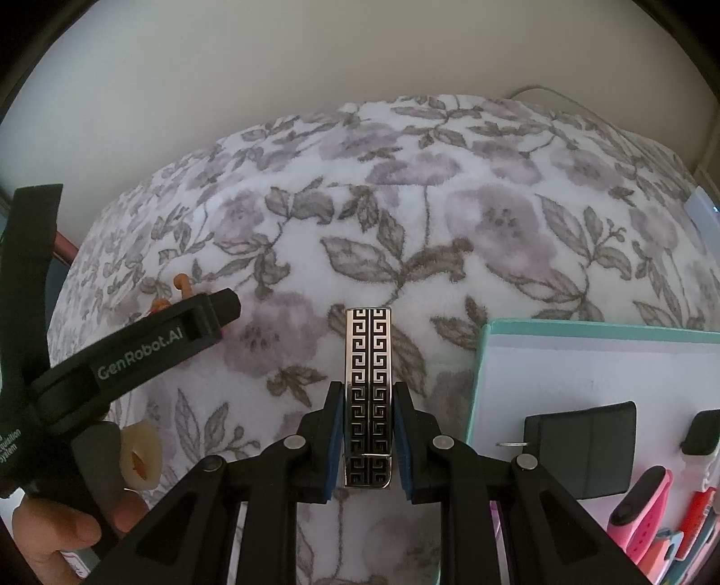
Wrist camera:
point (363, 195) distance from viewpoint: 18.1 centimeters.
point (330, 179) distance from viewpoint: 20.5 centimeters.
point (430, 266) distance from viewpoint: 15.4 centimeters.
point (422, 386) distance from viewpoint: 13.1 centimeters.
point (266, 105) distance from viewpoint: 29.4 centimeters.
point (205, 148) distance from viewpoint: 32.7 centimeters.
